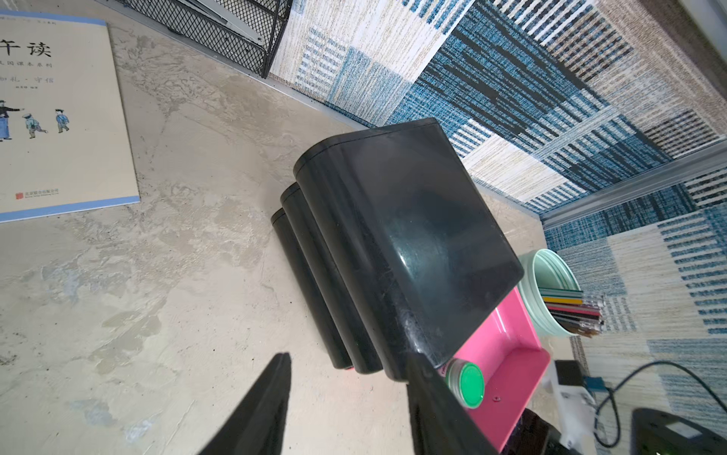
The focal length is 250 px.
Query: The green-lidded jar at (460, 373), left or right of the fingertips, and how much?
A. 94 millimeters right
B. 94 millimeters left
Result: A
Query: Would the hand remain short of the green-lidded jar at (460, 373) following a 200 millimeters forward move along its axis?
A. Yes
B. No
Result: B
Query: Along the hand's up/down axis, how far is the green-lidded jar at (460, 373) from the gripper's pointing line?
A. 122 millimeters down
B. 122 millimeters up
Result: A
